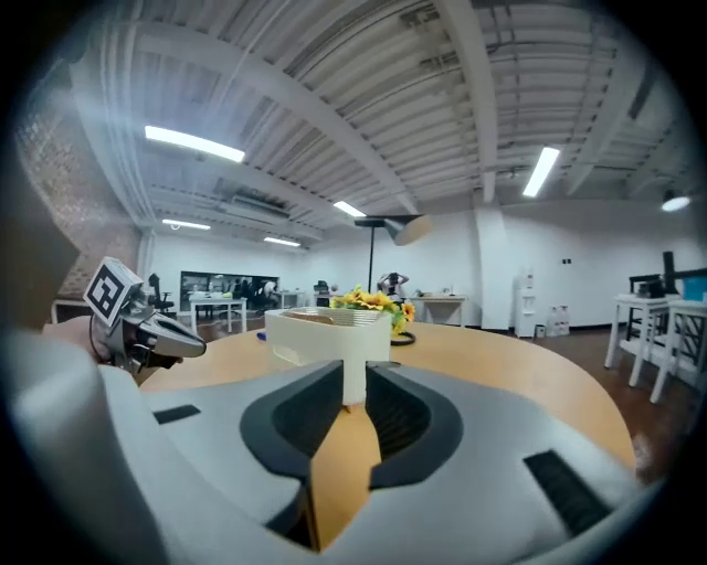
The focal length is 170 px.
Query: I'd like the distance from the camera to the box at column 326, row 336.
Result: Approximately 0.210m.
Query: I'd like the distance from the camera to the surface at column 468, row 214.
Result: Approximately 3.414m.
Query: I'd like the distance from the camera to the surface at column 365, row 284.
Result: Approximately 4.896m.
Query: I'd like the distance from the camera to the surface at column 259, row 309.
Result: Approximately 5.365m.
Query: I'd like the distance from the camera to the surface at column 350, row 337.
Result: Approximately 0.199m.
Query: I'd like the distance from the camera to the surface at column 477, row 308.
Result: Approximately 3.229m.
